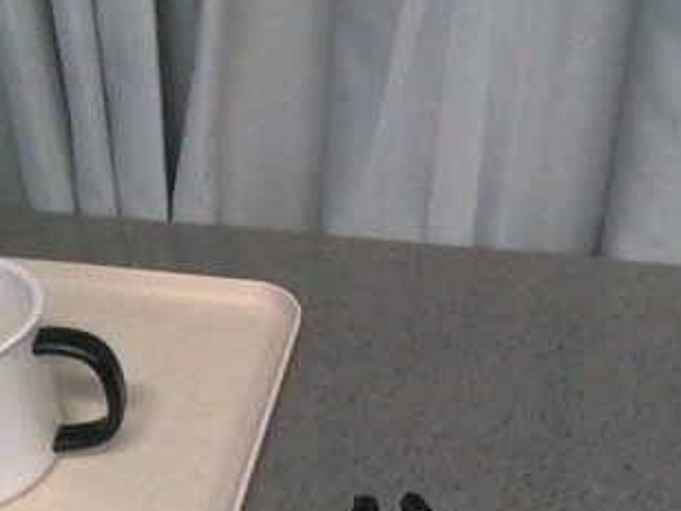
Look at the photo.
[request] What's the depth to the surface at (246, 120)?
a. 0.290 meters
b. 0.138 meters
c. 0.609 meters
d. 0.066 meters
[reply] c
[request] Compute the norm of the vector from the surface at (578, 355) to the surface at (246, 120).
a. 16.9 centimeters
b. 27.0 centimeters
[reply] b
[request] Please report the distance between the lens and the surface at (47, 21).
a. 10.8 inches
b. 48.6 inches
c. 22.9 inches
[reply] c
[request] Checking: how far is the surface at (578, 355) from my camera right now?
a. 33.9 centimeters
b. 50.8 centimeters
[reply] b
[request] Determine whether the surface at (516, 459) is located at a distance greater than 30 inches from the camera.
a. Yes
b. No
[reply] b
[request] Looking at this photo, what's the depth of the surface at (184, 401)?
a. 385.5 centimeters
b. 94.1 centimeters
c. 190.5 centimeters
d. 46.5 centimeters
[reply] d
